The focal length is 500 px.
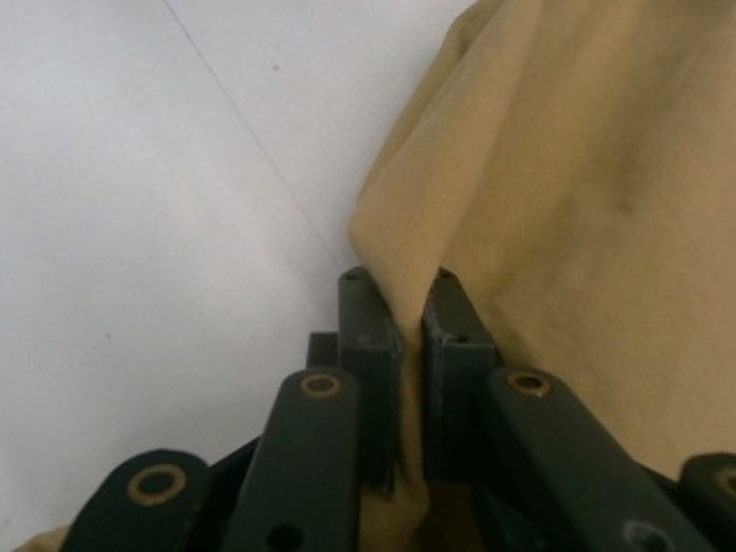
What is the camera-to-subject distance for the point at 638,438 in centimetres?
8.9

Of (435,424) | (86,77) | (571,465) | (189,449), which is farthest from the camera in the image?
(86,77)

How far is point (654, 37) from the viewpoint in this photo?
0.131 m

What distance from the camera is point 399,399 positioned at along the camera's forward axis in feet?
0.269

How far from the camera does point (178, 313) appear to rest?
0.122m

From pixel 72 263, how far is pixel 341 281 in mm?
75

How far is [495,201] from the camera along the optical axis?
11.1 cm

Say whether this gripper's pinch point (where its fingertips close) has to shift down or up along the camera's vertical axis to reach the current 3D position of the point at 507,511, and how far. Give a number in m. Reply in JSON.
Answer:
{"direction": "down", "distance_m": 0.025}

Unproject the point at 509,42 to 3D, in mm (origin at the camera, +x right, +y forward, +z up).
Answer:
(31, 110, 51)

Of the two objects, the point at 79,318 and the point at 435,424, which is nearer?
the point at 435,424

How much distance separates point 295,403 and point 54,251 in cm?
9.4

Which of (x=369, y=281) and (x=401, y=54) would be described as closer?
(x=369, y=281)

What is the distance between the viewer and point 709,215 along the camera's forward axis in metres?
0.103

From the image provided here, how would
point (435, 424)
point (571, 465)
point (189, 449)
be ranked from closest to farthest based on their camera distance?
point (571, 465) → point (435, 424) → point (189, 449)

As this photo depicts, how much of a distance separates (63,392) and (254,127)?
0.271 ft

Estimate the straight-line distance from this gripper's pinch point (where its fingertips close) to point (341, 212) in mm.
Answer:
31

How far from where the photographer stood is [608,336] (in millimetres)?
94

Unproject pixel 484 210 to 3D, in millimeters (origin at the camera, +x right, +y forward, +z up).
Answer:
(25, 110, 14)

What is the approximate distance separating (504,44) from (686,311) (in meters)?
0.066

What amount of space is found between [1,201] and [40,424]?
0.060 meters

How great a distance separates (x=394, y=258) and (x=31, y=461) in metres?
0.096

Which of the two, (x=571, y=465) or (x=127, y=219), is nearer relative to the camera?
(x=571, y=465)

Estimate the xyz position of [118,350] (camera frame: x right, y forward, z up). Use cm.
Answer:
(-6.1, 11.8, -1.8)

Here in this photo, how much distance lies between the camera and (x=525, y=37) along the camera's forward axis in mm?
116

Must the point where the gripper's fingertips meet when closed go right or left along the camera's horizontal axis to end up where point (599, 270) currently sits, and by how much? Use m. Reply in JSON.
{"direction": "right", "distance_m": 0.041}

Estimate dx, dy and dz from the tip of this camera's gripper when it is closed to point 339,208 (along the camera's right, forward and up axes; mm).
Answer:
(-12, 18, 24)

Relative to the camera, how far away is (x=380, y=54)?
0.474ft
